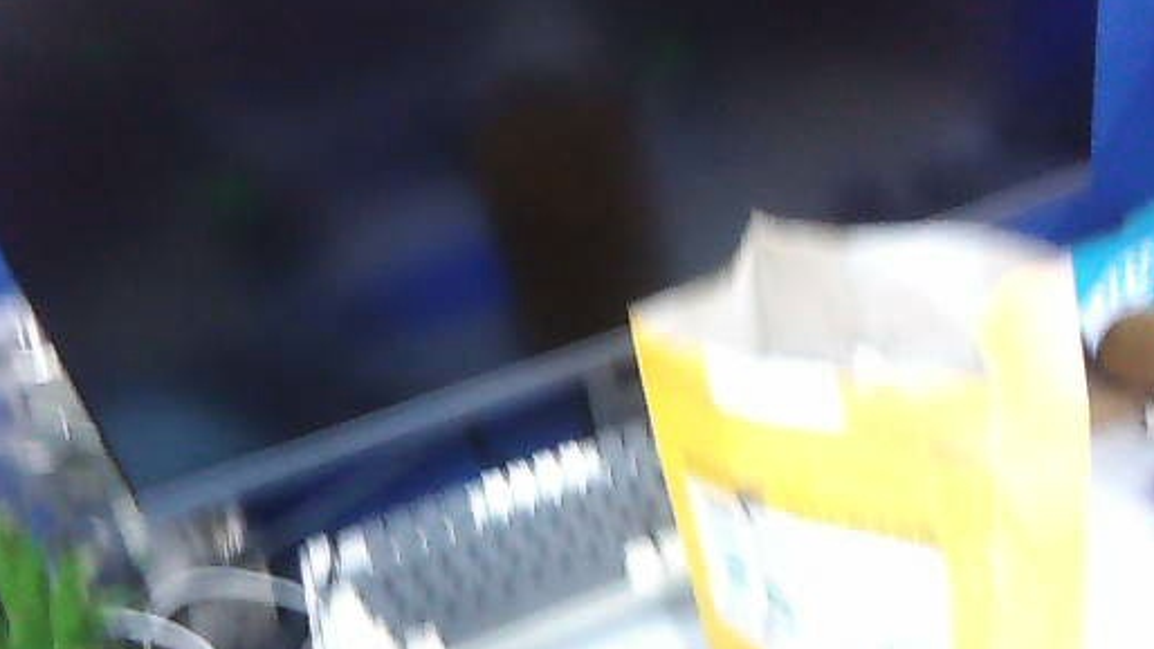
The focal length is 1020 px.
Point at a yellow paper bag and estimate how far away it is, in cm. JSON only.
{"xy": [867, 398], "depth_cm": 35.0}
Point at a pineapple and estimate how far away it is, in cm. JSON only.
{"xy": [23, 614], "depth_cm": 48.2}
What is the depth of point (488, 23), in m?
0.49
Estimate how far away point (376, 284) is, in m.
0.53
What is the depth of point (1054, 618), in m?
0.42
